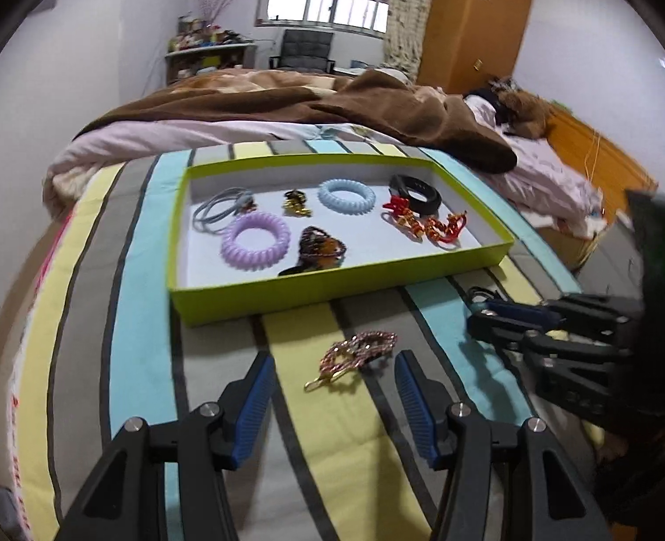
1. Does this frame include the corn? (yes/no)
No
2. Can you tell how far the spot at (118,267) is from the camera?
6.4 inches
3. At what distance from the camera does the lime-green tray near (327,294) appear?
6.6 inches
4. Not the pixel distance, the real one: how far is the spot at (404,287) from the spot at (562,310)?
4.8 inches
